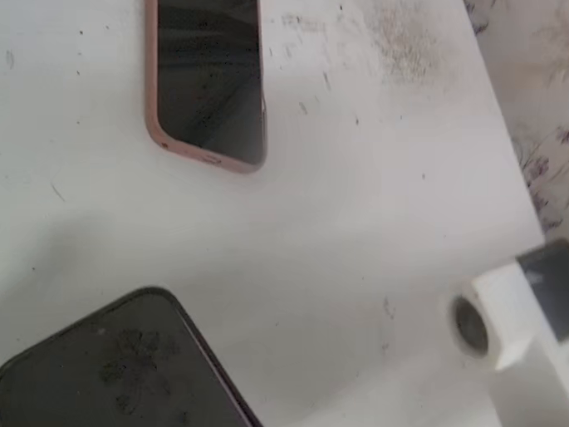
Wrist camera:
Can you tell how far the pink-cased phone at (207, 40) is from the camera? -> Roughly 14.1 inches.
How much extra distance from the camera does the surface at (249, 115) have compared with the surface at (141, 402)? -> Around 7.2 inches deeper.
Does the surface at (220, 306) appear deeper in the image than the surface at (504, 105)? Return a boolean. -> False
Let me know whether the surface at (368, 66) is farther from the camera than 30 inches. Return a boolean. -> False
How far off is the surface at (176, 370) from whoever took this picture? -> Roughly 7.3 inches.
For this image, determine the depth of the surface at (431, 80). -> That's 21.0 inches.
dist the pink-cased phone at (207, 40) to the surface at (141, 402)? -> Around 9.3 inches.
